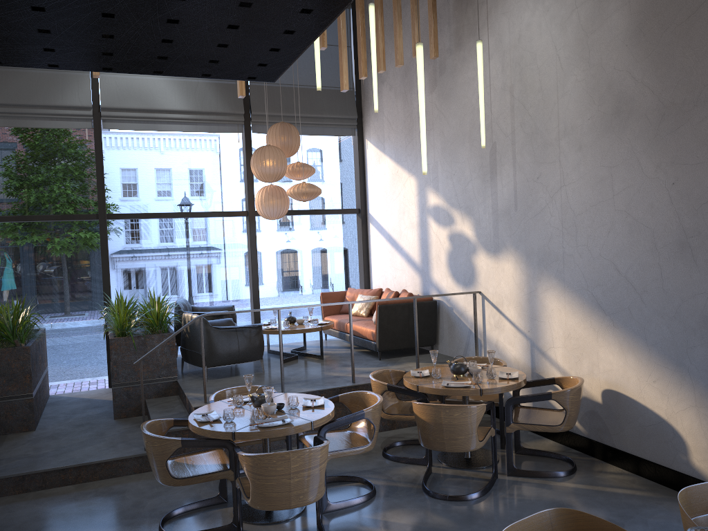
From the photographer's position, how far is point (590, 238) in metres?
5.36

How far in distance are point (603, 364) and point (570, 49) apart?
2795 mm

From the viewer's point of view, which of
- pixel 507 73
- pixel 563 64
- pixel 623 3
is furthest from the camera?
pixel 507 73

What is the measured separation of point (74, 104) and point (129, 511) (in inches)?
224

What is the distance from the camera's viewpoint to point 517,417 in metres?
5.28

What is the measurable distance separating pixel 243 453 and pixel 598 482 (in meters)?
2.92

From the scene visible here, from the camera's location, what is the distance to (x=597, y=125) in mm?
5212

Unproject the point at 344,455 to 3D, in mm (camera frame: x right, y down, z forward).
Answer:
(-70, 1430, 4619)

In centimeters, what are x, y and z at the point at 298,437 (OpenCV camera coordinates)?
(-46, 141, 503)

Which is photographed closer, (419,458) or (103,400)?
(419,458)

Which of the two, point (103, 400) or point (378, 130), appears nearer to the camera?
point (103, 400)

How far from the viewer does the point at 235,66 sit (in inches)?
44.2

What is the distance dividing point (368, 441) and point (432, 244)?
366 cm

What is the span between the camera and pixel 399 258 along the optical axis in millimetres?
8842

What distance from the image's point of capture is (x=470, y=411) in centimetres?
455

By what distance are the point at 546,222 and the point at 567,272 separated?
544 millimetres

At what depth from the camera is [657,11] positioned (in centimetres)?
460

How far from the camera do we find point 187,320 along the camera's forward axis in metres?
7.07

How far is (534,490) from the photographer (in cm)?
479

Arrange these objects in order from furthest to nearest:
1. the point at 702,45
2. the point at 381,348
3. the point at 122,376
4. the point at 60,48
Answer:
the point at 381,348, the point at 122,376, the point at 702,45, the point at 60,48

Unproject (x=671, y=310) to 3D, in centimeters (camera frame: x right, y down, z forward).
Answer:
(240, 34, 463)

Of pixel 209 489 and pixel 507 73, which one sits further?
pixel 507 73

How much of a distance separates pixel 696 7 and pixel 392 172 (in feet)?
16.4
